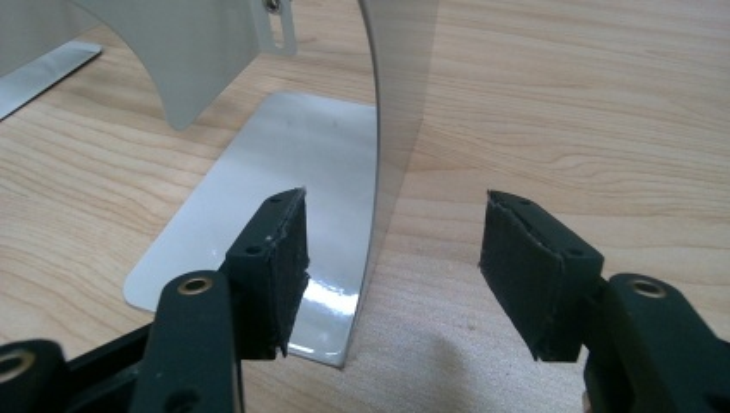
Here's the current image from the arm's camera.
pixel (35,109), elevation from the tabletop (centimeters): 0.0
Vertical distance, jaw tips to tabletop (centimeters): 3.2
